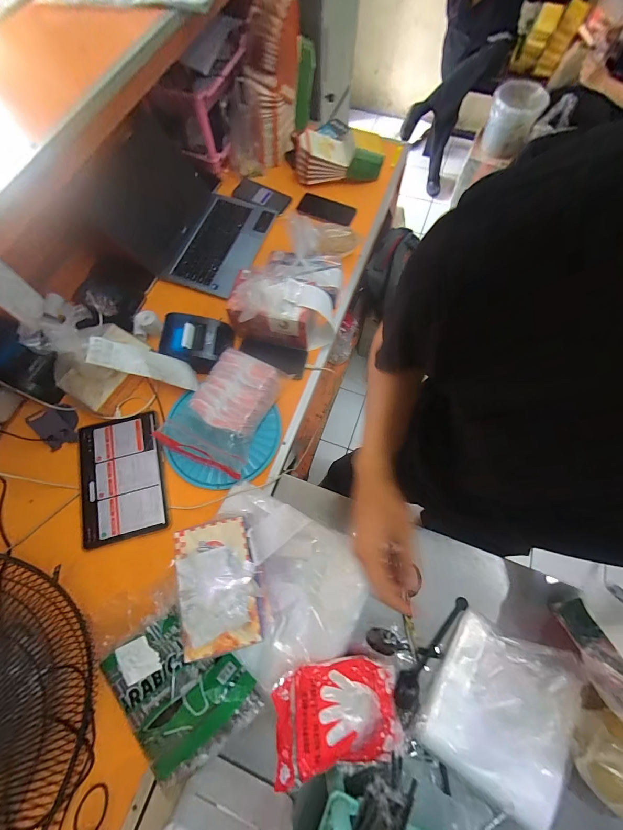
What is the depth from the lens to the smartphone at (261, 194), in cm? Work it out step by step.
Opposite edges: (237, 186), (287, 207)
True span across the view ~ 15.8 cm
Span in the image = sqrt((287 - 237)**2 + (207 - 186)**2) = 54 px
Focal length ~ 300 px
Distance = focal length * true span / span in the image = 300 * 15.8 / 54 = 87.8 cm
